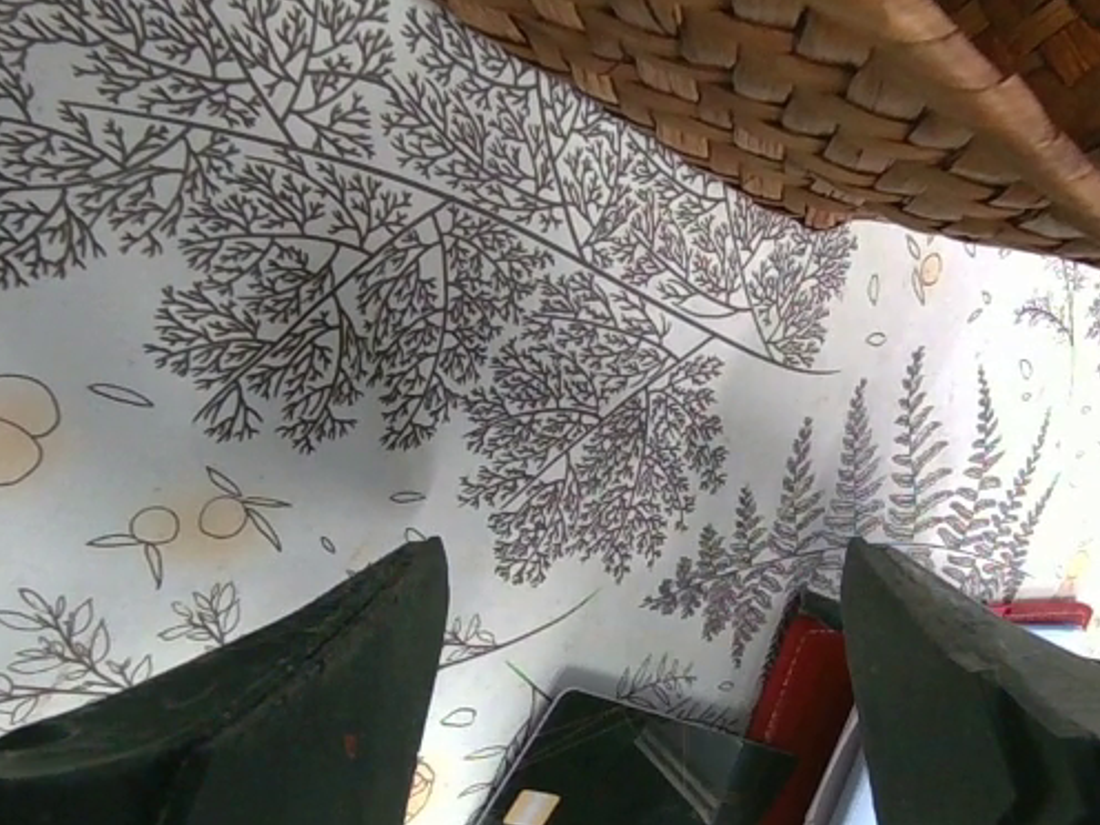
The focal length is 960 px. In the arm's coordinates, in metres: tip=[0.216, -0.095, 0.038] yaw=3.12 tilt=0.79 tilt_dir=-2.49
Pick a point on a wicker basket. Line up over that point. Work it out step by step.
Wicker basket: at (1012, 80)
Where the gripper would land: (542, 493)
Error right in the picture ≈ 0.004 m
Error up in the picture ≈ 0.073 m
Picture right, in the arm's axes = (cos(yaw), sin(yaw)) = (cos(3.12), sin(3.12)) = (-1.000, 0.022)
Picture up, in the arm's axes = (-sin(yaw), cos(yaw)) = (-0.022, -1.000)
Move = error right × picture right + error up × picture up = 0.004 × (-1.000, 0.022) + 0.073 × (-0.022, -1.000) = (-0.006, -0.073) m
Target = tip + move = (0.216, -0.095) + (-0.006, -0.073) = (0.210, -0.168) m
Distance to move = √((-0.006)² + (-0.073)²) = 0.073 m
Lined up already (within 0.02 m)? 0.073 ≥ 0.02, so no
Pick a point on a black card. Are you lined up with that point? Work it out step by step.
Black card: at (633, 795)
Where the gripper would land: (542, 493)
Error right in the picture ≈ 0.021 m
Error up in the picture ≈ -0.084 m
Picture right, in the arm's axes = (cos(yaw), sin(yaw)) = (cos(3.12), sin(3.12)) = (-1.000, 0.022)
Picture up, in the arm's axes = (-sin(yaw), cos(yaw)) = (-0.022, -1.000)
Move = error right × picture right + error up × picture up = 0.021 × (-1.000, 0.022) + (-0.084) × (-0.022, -1.000) = (-0.019, 0.084) m
Target = tip + move = (0.216, -0.095) + (-0.019, 0.084) = (0.197, -0.011) m
Distance to move = √((-0.019)² + 0.084²) = 0.086 m
Lined up (within 0.02 m)? 0.086 ≥ 0.02, so no
